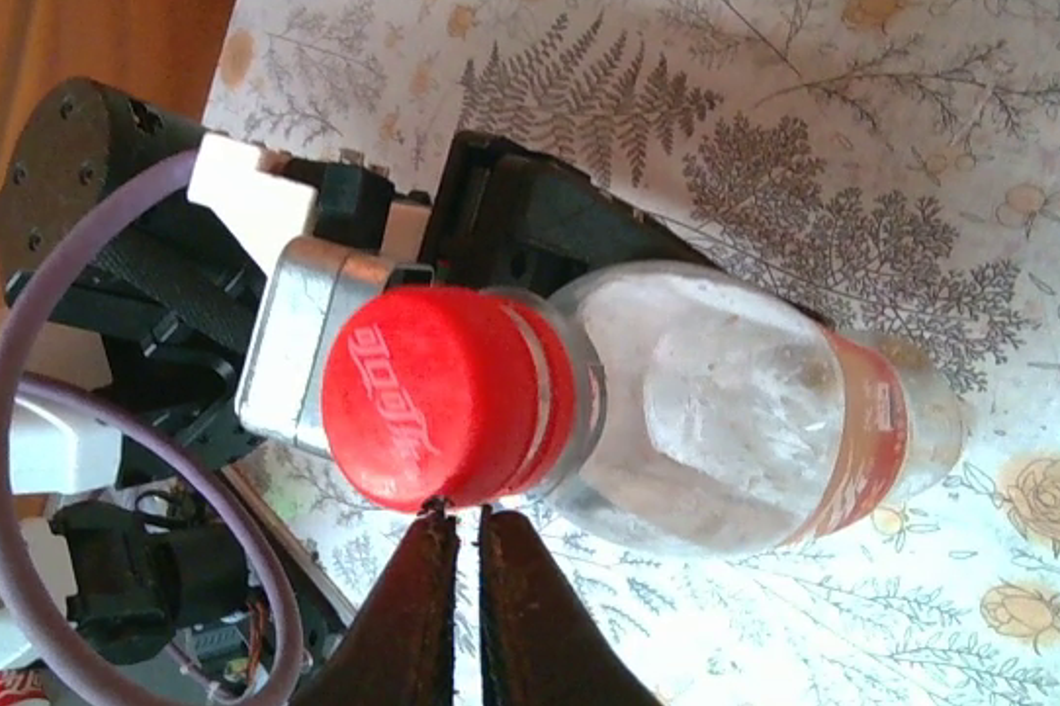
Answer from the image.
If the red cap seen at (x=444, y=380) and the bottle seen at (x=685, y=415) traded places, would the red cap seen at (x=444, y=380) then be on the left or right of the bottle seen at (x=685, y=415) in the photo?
Right
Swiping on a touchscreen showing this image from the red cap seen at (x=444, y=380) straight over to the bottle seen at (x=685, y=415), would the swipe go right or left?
Right
